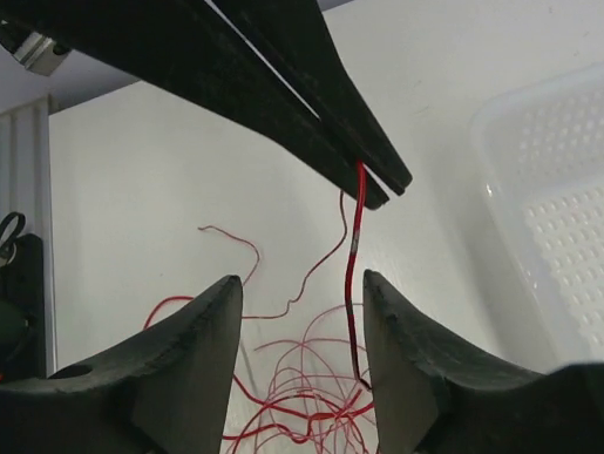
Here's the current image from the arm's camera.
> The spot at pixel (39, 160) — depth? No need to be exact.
527 millimetres
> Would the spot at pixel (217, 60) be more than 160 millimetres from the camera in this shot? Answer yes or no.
No
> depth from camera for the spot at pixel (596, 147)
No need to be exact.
355 millimetres
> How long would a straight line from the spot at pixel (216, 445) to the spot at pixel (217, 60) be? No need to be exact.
88 millimetres
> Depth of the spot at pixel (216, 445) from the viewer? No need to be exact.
112 millimetres
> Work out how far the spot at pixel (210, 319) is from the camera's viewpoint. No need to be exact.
107 millimetres
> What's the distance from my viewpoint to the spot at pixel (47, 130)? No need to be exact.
546 millimetres
